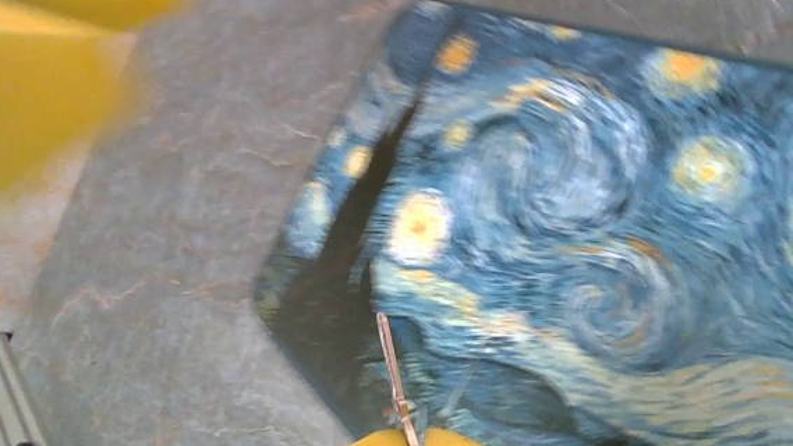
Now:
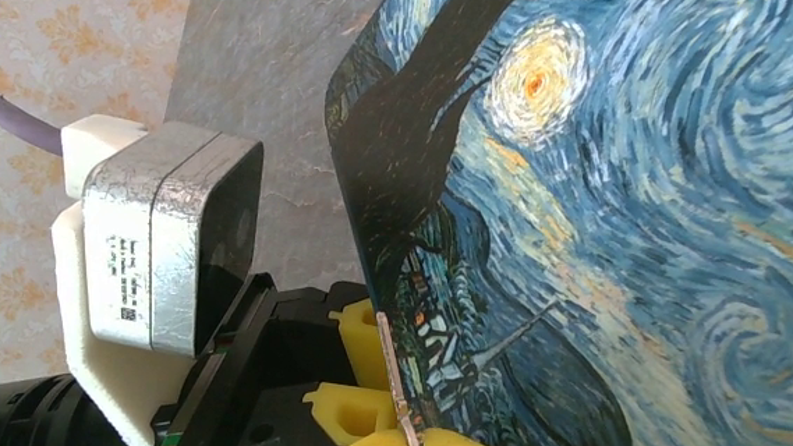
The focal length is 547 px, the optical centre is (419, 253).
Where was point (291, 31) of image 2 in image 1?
[287, 8]
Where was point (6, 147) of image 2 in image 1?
out of view
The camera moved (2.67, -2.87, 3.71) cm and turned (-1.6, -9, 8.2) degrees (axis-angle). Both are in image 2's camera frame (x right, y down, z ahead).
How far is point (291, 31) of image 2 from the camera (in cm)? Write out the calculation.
Match in image 1: (287, 8)
Lens distortion: small
With the camera's turn undone = (287, 8) rotated by (1.6, 9, -8.2) degrees = (340, 12)
Parallax in x = 340 - 291 = 49 px
Pixels from centre = 340 - 419 = -79 px
Depth = (focal length × move right - pixels from centre × move ahead) / parallax = (547 × 2.67 - (-79) × 3.71) / 49 = (1460.49 - (-293.09)) / 49 = 1753.58 / 49 = 35.8 cm
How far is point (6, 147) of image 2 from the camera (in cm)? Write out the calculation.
Match in image 1: out of view, so can't triangulate
Depth ≈ 55.7 cm
